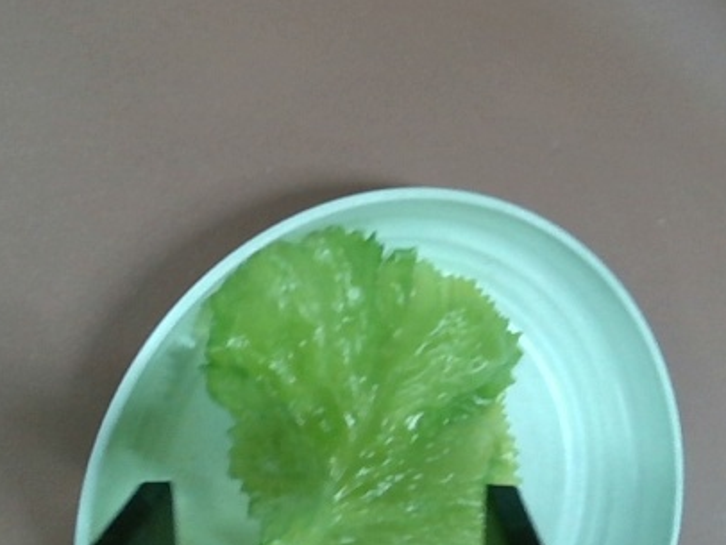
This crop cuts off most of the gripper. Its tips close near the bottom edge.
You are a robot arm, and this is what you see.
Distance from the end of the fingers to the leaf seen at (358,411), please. 0.043 m
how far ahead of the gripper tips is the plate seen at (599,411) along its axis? 0.079 m
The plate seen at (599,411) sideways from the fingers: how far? 0.090 m right
